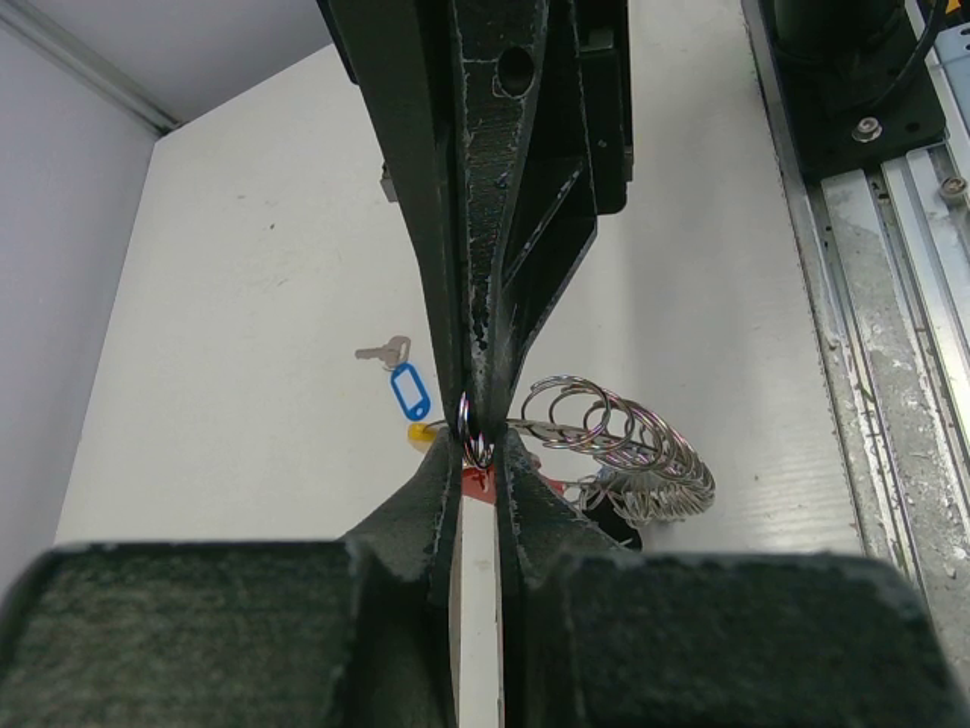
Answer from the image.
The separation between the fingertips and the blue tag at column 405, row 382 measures 29.2 centimetres.
